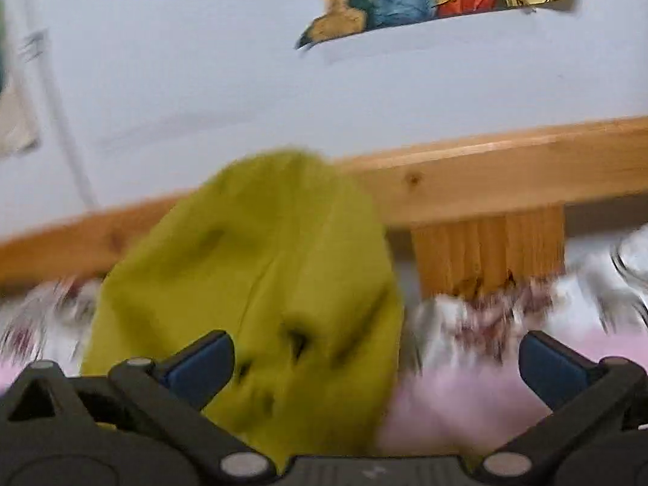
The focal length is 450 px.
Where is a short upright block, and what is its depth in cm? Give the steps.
Pixel: (486, 255)
Opposite edges: (416, 264), (563, 241)
Apparent span = sqrt((563 - 416)^2 + (264 - 241)^2) = 149 px
Real span: about 11.9 cm
Depth = focal length * real span / apparent span = 450 * 11.9 / 149 = 35.9 cm
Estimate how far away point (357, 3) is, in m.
0.343
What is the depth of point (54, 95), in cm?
40.2
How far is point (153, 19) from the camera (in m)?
0.361
